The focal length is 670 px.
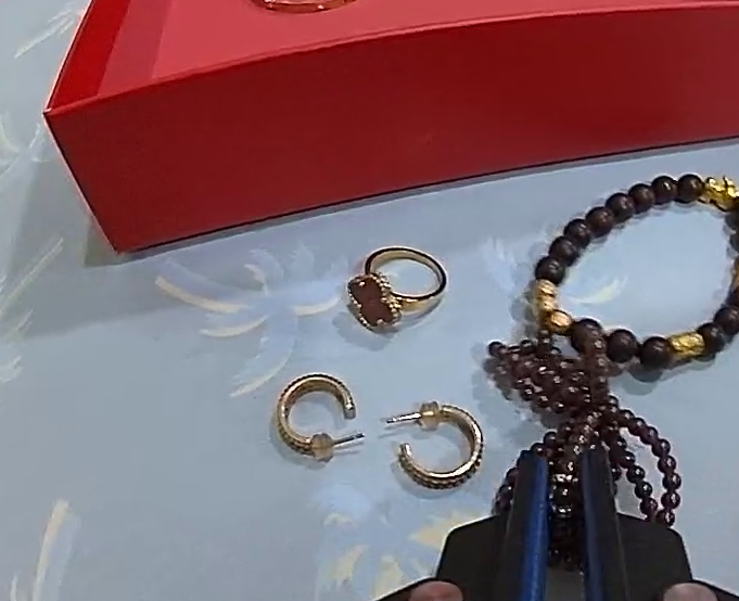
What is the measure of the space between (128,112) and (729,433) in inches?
5.98

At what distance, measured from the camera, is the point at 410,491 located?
133mm

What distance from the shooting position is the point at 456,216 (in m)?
0.173

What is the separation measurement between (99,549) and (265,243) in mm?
87

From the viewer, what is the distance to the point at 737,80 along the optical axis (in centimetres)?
15.7

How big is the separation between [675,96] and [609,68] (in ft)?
0.082

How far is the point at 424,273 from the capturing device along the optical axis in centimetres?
16.4

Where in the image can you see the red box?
(476,102)

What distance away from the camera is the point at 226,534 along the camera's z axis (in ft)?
0.433

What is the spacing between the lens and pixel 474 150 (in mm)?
168

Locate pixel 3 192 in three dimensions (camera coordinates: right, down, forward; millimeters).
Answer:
(-129, -35, 204)

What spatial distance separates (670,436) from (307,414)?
0.079 metres

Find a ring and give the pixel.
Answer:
(396, 284)

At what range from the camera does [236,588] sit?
0.125 metres

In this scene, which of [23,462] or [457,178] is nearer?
[23,462]

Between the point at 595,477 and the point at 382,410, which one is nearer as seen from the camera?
the point at 595,477

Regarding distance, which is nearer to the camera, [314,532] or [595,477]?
[595,477]

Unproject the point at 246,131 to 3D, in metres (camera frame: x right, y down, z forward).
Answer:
(-0.030, -0.038, 0.151)

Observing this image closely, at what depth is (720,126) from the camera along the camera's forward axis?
0.562 feet
